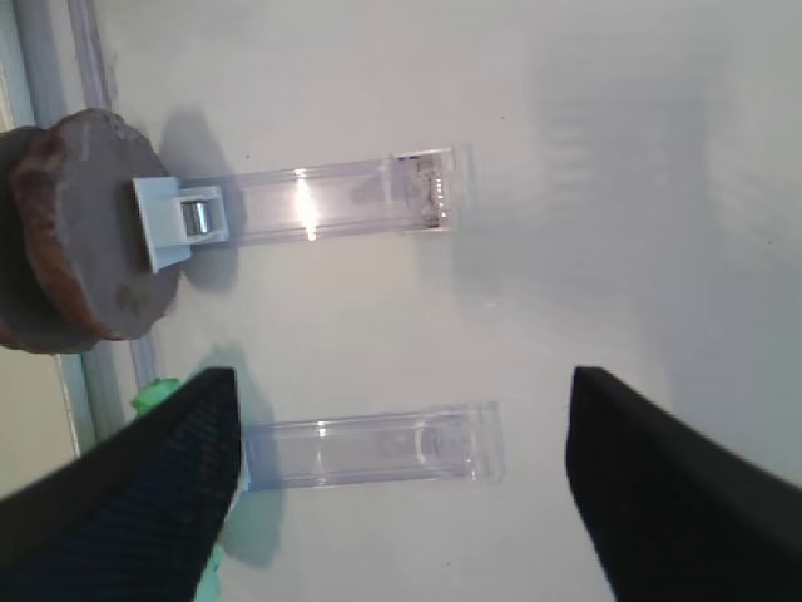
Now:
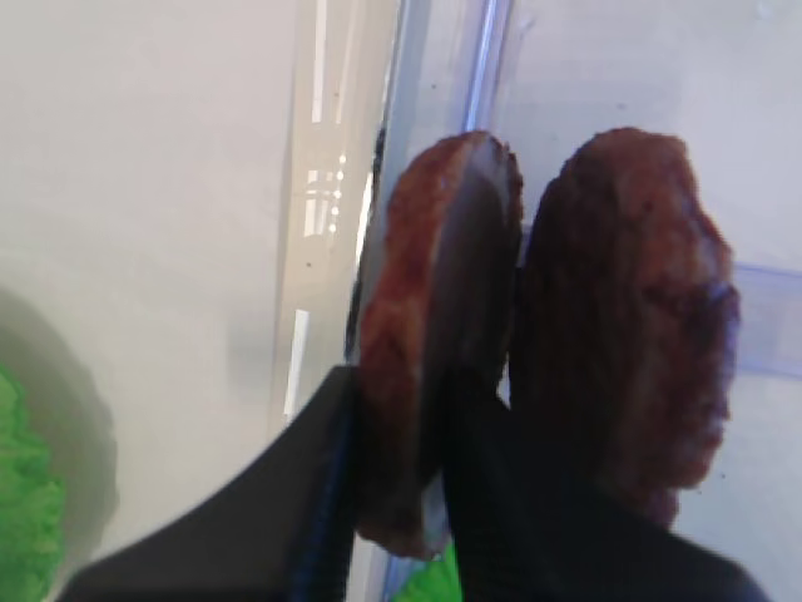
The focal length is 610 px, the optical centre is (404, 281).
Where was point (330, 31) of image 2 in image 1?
[7, 99]
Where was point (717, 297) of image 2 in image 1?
[35, 176]
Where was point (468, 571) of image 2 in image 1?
on the gripper
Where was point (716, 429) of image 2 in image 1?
[52, 236]
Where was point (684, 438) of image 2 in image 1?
[43, 244]
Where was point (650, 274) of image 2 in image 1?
[17, 174]
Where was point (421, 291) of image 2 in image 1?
out of view
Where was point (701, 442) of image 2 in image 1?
[49, 243]
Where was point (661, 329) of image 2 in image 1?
[20, 197]
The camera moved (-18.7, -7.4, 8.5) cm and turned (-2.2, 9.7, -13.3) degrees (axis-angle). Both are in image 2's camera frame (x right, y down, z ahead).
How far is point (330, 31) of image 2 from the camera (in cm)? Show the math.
Match in image 1: (7, 99)
Lens distortion: small
With the camera's turn undone = (7, 99) rotated by (2.2, -9.7, 13.3) degrees = (-100, -66)
Disparity in x = -100 - 330 = -430 px
Pixels from centre = -100 - 404 = -504 px
Depth = (focal length × move right - pixels from centre × move ahead) / disparity = (610 × (-18.7) - (-504) × 8.5) / (-430) = (-11407 - (-4284)) / (-430) = -7123 / (-430) = 16.6 cm
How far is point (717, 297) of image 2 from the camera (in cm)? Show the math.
Match in image 1: (35, 176)
Lens distortion: small
With the camera's turn undone = (35, 176) rotated by (2.2, -9.7, 13.3) degrees = (-84, 30)
Disparity in x = -84 - 717 = -801 px
Pixels from centre = -84 - 404 = -488 px
Depth = (focal length × move right - pixels from centre × move ahead) / disparity = (610 × (-18.7) - (-488) × 8.5) / (-801) = (-11407 - (-4148)) / (-801) = -7259 / (-801) = 9.1 cm
